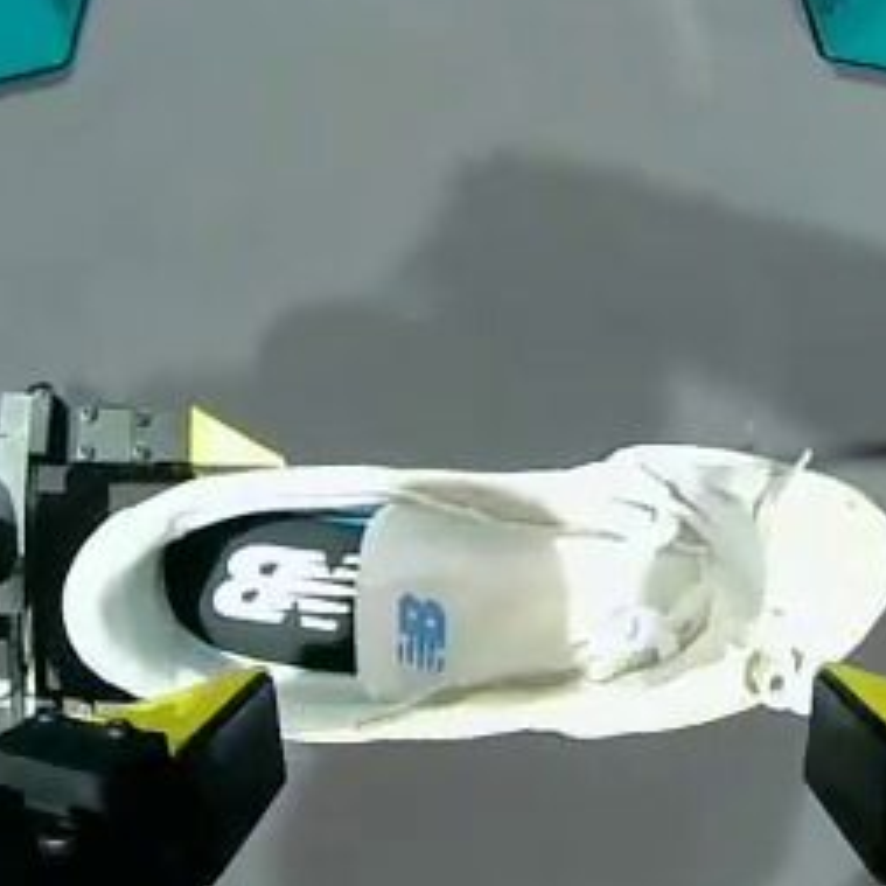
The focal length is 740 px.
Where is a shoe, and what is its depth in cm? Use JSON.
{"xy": [649, 590], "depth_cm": 23.0}
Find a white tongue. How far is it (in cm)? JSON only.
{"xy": [471, 604], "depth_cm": 20.1}
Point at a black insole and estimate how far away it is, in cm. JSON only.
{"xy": [260, 586], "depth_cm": 23.7}
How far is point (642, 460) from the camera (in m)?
0.244
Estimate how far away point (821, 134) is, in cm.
34.1
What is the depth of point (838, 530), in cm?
25.1
